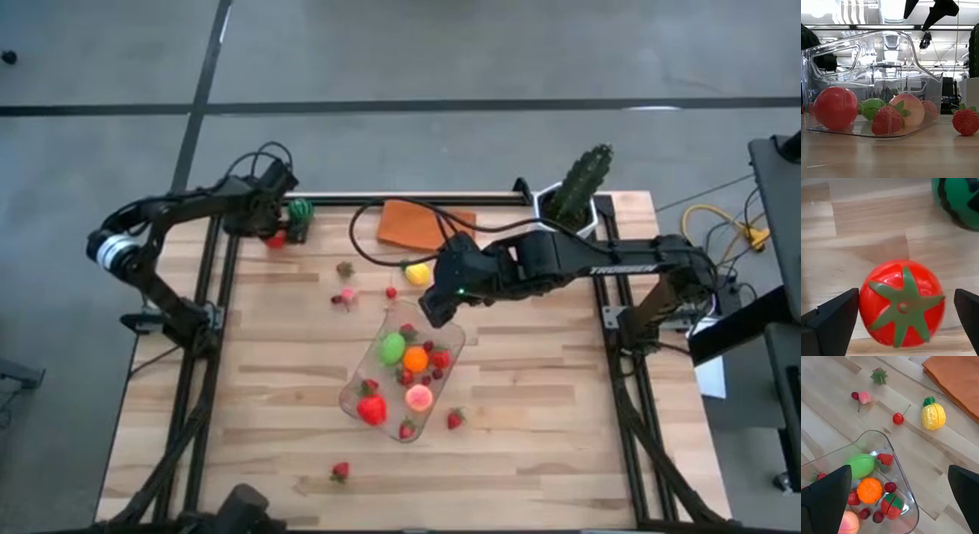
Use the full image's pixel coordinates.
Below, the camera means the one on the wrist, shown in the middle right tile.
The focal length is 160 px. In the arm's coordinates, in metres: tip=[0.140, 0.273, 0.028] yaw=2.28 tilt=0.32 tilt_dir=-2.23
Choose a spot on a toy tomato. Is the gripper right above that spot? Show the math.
Toy tomato: pixel (902, 302)
Spot straight below the gripper: (907, 295)
Offset right in the image ≈ -0.004 m
Offset up in the image ≈ -0.002 m
Image right, in the arm's axes = (cos(yaw), sin(yaw)) = (cos(2.28), sin(2.28)) = (-0.651, 0.759)
Image up, in the arm's axes = (-sin(yaw), cos(yaw)) = (-0.759, -0.651)
Move = offset right × image right + offset up × image up = -0.004 × (-0.651, 0.759) + (-0.002) × (-0.759, -0.651) = (0.004, -0.002) m
New position = tip + move = (0.140, 0.273) + (0.004, -0.002) = (0.144, 0.271) m
Distance to move = √(0.004² + (-0.002)²) = 0.004 m
Lined up (within 0.02 m)? 0.004 < 0.02, so yes
